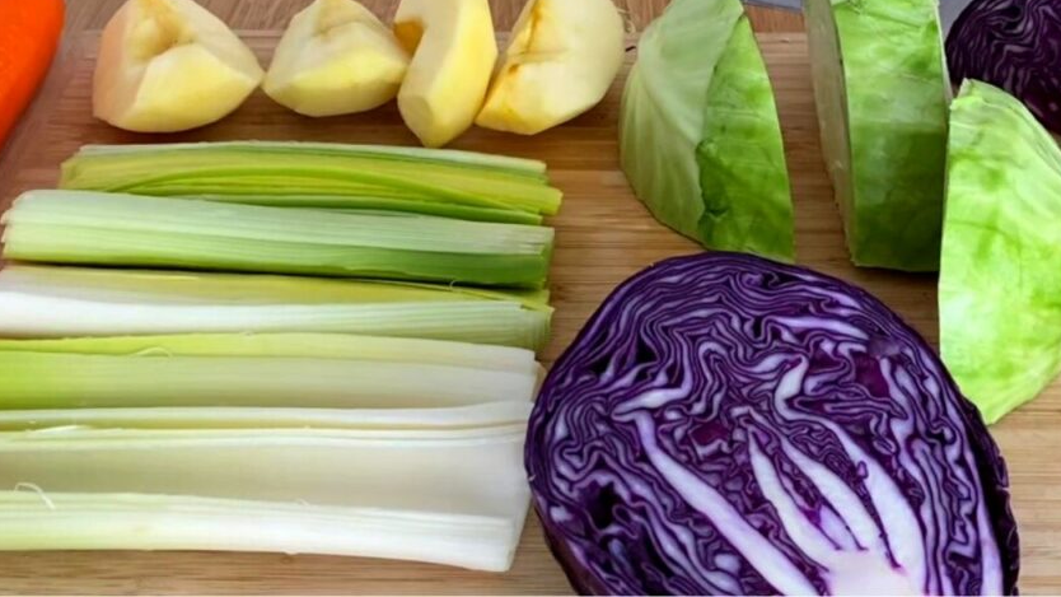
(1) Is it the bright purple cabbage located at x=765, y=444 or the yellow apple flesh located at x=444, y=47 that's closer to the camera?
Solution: bright purple cabbage
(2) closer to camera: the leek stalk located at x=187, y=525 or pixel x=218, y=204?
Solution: leek stalk located at x=187, y=525
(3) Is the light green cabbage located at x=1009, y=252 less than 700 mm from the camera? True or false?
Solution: True.
